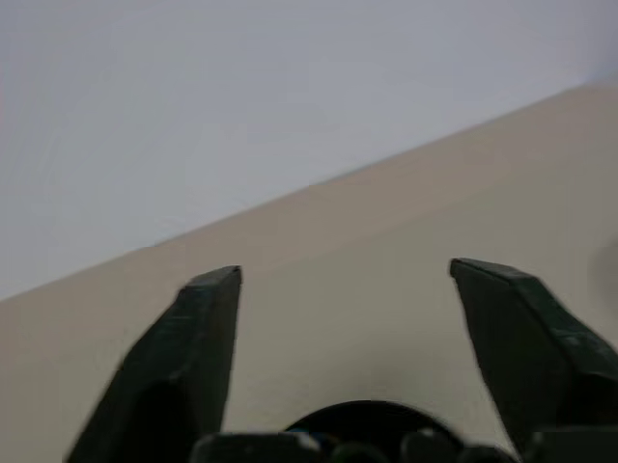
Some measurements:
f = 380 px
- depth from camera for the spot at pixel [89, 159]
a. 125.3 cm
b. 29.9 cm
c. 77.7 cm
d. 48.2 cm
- d
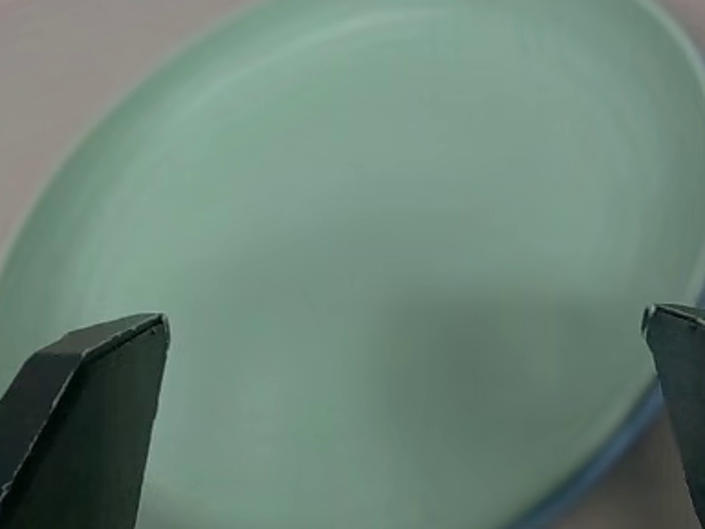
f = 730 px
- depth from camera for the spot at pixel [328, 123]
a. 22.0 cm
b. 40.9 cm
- a
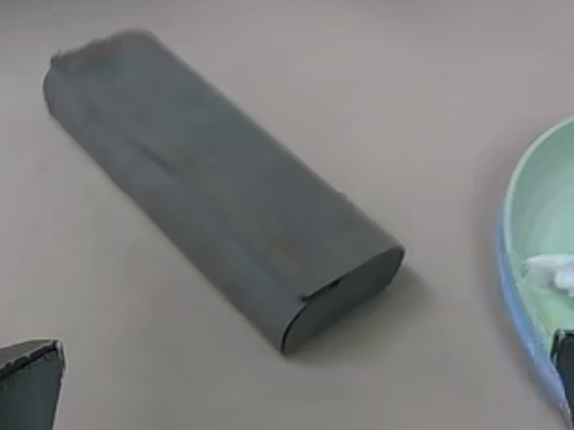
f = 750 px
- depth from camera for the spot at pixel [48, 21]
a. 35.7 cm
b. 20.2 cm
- a
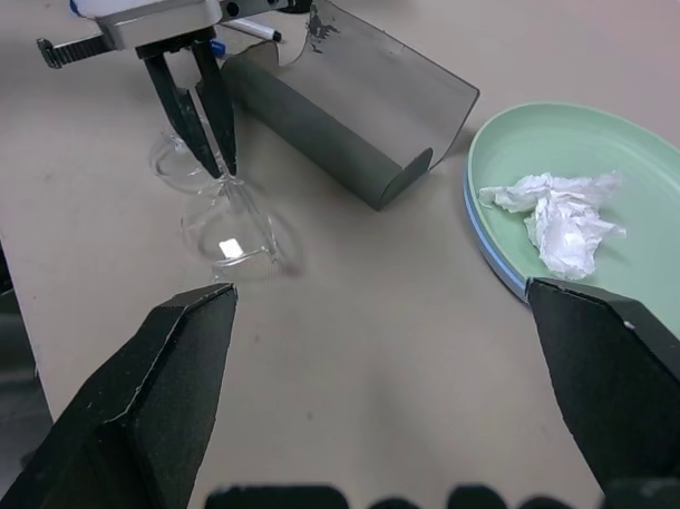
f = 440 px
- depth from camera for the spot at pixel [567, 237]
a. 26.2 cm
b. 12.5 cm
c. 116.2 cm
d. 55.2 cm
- a
